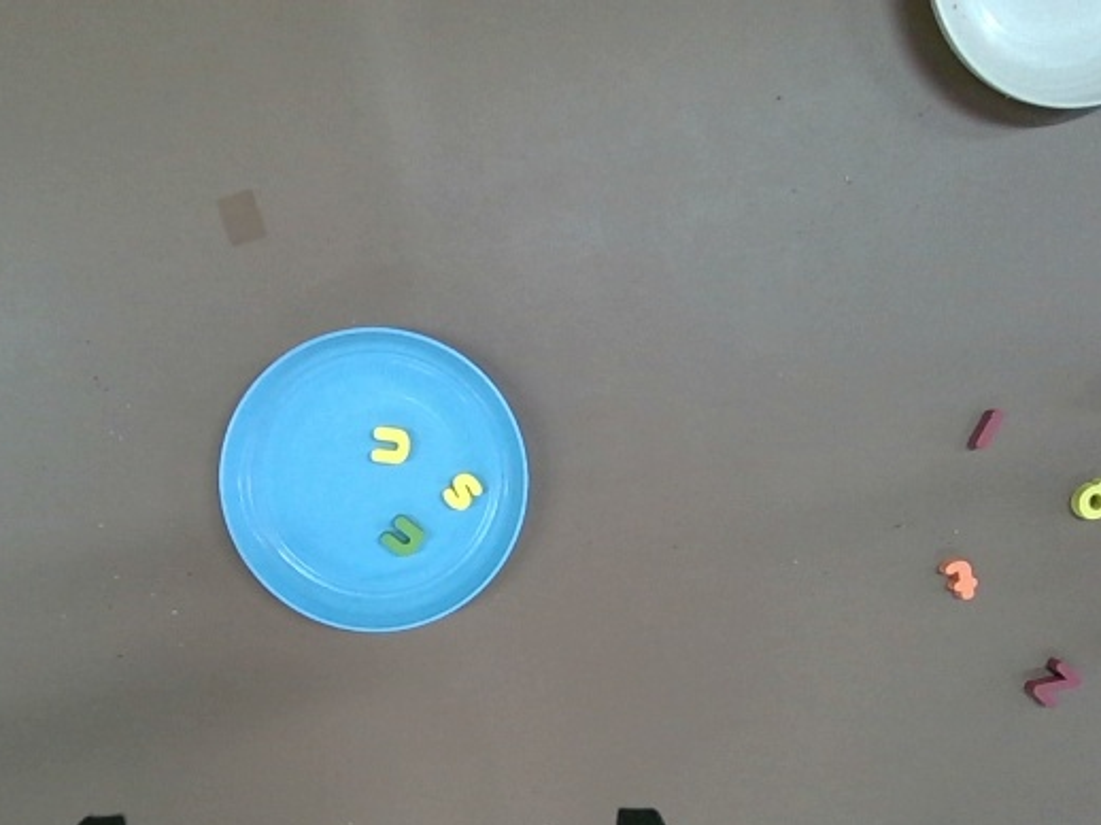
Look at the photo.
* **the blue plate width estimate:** 7.8 in
